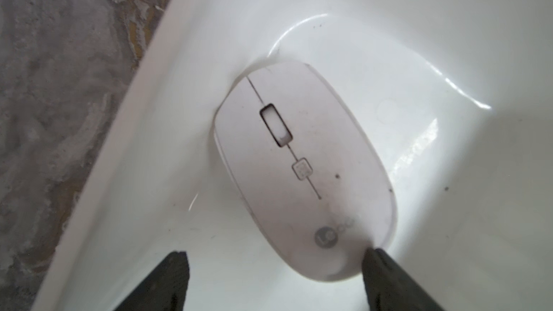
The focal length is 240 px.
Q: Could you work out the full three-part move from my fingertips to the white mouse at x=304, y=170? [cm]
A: right: 1.1, then up: 3.0, then forward: 1.3
